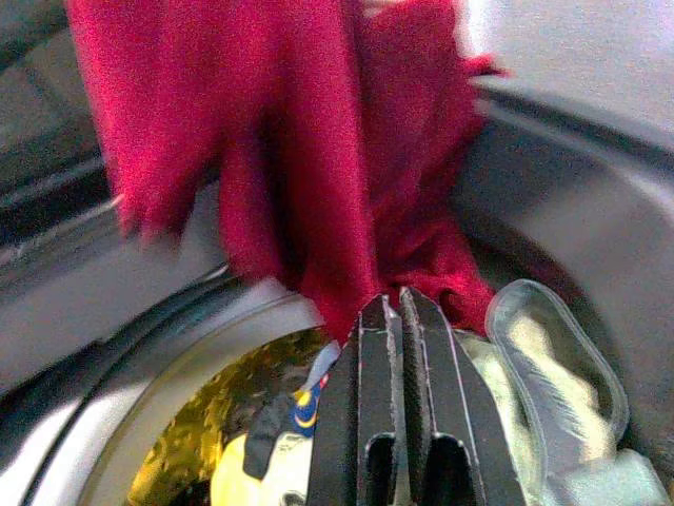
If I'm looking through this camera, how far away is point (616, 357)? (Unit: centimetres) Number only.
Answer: 18.0
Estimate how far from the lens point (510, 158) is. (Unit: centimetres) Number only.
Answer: 23.8
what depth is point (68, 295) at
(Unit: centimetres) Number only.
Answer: 25.6
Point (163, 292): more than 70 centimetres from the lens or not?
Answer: No.
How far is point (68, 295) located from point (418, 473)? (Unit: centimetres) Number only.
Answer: 25.7
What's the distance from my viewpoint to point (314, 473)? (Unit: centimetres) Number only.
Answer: 6.6
